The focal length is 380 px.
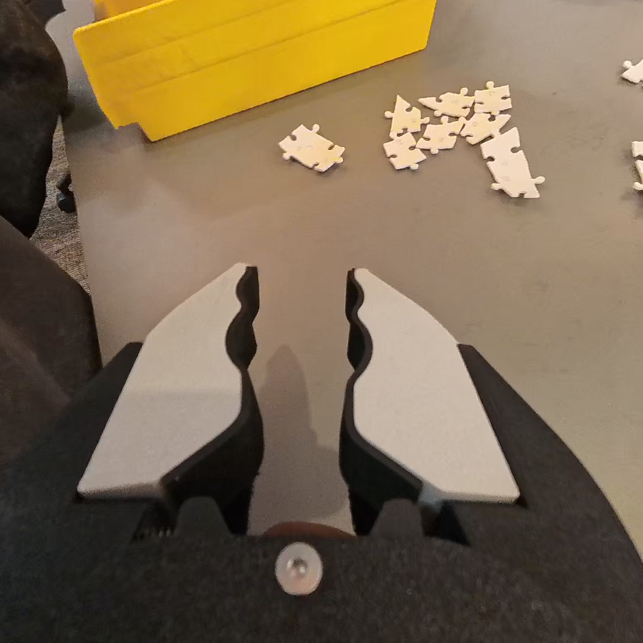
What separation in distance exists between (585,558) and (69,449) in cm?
8.2

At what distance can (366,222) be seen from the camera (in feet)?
0.898

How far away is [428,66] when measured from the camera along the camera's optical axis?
0.333 meters

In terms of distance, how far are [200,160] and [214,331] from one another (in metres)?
0.276

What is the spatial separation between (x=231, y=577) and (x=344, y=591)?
0.014 meters

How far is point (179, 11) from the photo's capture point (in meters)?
0.246

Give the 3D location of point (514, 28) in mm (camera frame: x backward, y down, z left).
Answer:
(-340, -264, -172)

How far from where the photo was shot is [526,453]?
0.071m

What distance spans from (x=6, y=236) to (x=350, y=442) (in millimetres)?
265

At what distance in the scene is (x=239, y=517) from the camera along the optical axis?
20.6 centimetres

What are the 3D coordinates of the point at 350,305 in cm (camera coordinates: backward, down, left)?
(-12.0, -0.6, -0.8)

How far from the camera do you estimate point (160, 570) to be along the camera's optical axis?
0.049 m

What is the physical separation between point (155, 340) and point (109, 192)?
29.1cm

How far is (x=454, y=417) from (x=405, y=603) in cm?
3.6

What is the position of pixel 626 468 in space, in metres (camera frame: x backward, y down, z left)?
(-0.198, 0.070, -0.147)

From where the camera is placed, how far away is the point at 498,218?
263mm

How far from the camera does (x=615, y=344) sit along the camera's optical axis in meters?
0.222

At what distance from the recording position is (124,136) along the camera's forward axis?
341 millimetres
